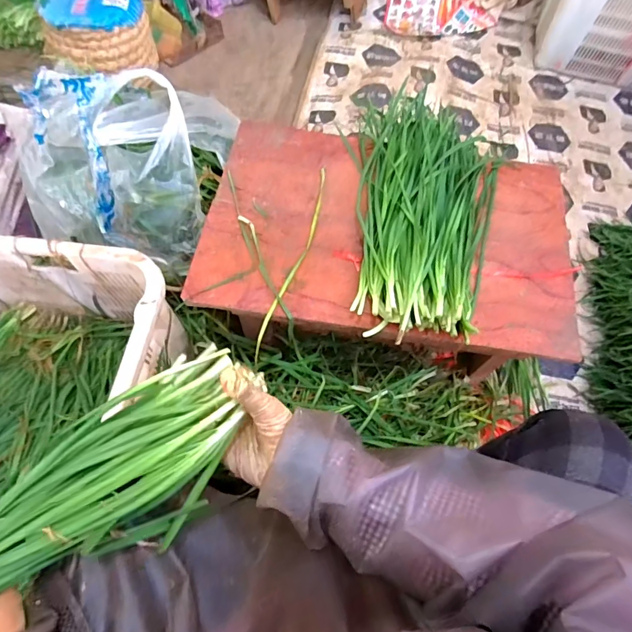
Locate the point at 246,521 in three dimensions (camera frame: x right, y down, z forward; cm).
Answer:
(-7.6, 23.0, 46.7)

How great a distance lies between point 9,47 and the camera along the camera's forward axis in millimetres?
1274

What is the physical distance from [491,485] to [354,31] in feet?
4.668

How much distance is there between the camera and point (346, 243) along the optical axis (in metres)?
0.655

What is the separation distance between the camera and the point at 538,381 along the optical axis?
0.886 m

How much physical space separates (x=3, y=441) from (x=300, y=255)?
0.568 meters

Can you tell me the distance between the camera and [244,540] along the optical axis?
45.4 cm

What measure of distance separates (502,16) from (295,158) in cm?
113.0

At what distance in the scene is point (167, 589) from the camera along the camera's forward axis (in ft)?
1.247

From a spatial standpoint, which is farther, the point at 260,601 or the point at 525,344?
the point at 525,344

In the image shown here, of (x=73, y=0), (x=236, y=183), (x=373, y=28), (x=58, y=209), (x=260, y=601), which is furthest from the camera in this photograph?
(x=373, y=28)

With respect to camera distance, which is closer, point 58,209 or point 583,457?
point 583,457

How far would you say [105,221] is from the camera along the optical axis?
29.54 inches

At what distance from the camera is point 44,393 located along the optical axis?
74.5 cm

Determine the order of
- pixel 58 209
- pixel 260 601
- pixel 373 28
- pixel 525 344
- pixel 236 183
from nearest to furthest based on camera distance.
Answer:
pixel 260 601 → pixel 525 344 → pixel 236 183 → pixel 58 209 → pixel 373 28

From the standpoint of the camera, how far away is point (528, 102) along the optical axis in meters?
1.206

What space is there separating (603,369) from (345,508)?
2.669ft

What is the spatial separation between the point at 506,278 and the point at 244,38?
4.125 feet

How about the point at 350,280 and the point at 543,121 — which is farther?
the point at 543,121

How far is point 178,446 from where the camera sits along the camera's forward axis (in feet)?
1.202

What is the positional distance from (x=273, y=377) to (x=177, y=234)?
0.324 meters

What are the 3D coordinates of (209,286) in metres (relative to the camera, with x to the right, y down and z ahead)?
(-0.157, -0.045, 0.627)

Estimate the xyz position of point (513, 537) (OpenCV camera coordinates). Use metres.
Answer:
(0.152, 0.170, 0.313)
